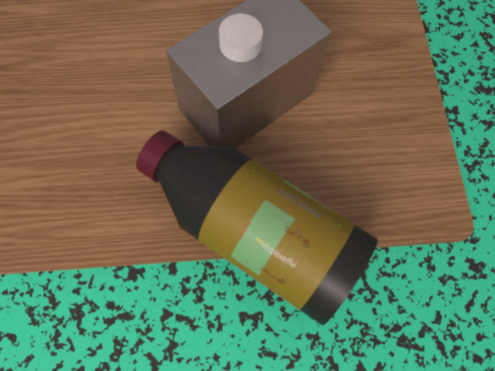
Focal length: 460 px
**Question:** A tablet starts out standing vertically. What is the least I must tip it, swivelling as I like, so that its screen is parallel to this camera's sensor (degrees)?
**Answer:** ~70 deg

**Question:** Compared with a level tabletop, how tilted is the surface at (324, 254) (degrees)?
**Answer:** ~6 deg

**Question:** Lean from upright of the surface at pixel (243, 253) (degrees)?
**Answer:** ~33 deg

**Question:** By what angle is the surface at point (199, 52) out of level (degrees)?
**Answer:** ~0 deg

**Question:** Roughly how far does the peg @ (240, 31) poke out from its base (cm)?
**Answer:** ~1.1 centimeters

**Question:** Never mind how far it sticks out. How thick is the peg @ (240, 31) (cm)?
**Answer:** ~2.5 centimeters

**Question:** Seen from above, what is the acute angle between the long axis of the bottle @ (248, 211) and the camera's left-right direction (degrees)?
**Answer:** ~34 deg

